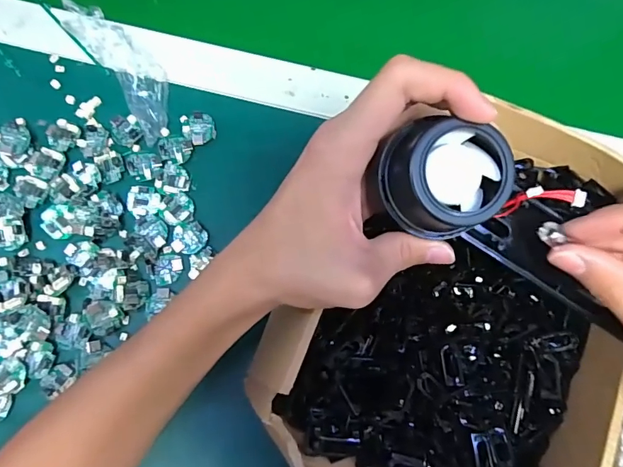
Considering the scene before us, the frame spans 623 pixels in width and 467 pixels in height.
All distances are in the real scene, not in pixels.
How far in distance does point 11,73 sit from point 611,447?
18.29 inches

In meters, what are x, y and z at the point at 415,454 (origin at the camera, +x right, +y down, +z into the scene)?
(0.062, 0.133, 0.267)

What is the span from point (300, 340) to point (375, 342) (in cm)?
6.2

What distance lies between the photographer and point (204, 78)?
0.35 meters

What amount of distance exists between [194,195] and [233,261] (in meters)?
0.12

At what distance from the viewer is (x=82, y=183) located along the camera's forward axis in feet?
1.01

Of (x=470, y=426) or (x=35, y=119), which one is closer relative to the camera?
(x=470, y=426)

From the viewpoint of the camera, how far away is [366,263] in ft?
0.65

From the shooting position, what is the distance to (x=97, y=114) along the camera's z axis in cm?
33.3

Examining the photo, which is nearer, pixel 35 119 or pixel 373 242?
pixel 373 242

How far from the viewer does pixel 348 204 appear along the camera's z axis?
0.20m

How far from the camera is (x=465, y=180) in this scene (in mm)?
204

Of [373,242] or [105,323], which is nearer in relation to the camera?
[373,242]

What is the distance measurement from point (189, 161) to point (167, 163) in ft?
0.05

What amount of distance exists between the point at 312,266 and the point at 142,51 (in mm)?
258

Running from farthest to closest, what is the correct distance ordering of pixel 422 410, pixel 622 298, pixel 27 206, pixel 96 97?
pixel 96 97 → pixel 27 206 → pixel 422 410 → pixel 622 298

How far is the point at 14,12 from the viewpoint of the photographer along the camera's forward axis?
0.35 metres

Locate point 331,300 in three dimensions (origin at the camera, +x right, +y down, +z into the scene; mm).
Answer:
(9, 30, 198)

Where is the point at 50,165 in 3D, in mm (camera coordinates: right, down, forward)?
(-190, -50, 314)

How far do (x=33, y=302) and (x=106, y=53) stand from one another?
0.638 ft

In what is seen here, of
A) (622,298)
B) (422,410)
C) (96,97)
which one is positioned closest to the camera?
(622,298)

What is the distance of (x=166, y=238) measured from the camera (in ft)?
1.01

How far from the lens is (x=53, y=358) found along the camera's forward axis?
28.2 cm
